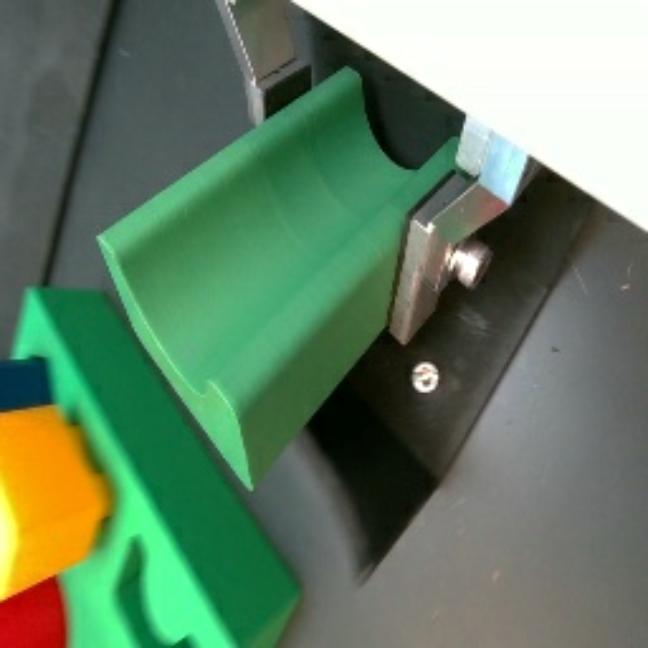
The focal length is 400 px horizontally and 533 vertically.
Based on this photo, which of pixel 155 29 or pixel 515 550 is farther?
pixel 155 29

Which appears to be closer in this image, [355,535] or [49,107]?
[355,535]

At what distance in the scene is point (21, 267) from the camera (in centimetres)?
34.1

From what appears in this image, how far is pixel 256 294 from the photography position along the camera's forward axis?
4.88 inches

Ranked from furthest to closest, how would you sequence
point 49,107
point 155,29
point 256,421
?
point 49,107
point 155,29
point 256,421

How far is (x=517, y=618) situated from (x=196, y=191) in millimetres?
169

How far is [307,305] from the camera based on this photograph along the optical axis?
10.1 cm

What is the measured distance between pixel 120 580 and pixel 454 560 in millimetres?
175

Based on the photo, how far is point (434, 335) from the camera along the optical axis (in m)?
0.165

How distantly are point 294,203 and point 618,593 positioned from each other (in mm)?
153

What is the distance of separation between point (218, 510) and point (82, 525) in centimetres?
6.7

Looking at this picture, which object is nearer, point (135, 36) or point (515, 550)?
point (515, 550)

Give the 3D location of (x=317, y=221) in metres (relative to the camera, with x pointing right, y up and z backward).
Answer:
(0.001, 0.028, -0.139)

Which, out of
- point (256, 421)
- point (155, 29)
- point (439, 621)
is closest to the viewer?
point (256, 421)

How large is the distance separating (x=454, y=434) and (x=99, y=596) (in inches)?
8.04

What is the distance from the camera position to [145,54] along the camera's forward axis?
279 millimetres

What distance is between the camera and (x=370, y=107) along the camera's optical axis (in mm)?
163

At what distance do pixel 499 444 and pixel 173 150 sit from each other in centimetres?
23.4

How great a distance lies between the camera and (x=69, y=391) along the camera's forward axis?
0.779 feet

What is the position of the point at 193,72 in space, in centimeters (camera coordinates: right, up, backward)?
(-7.9, 12.3, -25.3)

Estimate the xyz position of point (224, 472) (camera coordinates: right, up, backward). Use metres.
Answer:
(-0.055, -0.065, -0.237)

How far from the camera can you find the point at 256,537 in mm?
218

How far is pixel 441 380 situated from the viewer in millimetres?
163
